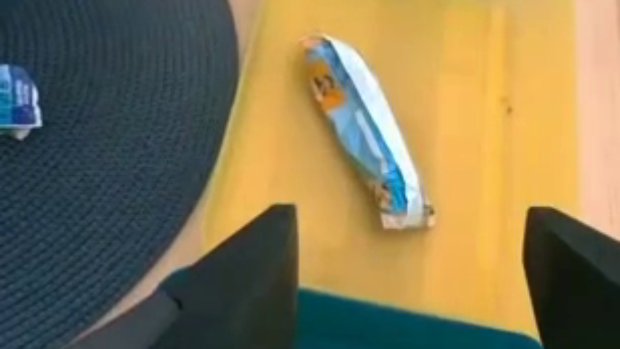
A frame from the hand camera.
Q1. How far off is pixel (464, 337) from whoever took this picture? (in inches) Reply in plain English.
A1. 12.1 in from the camera.

Q2. Tell me which of pixel (153, 247) and pixel (221, 29) is more distant from the lens. Reply in plain English.
A2. Pixel (221, 29) is farther.

Q3. Straight-line distance, pixel (464, 337) to pixel (221, 29)? (in inches) Reply in plain English.
A3. Around 9.2 in.

Q4. Is pixel (231, 307) nearer to the camera than pixel (462, 295), or the other way round? Reply in plain English.
A4. Pixel (231, 307), by the look of it.

Q5. Which is the more distant of pixel (414, 11) and pixel (281, 183)? Reply in plain English.
A5. pixel (414, 11)

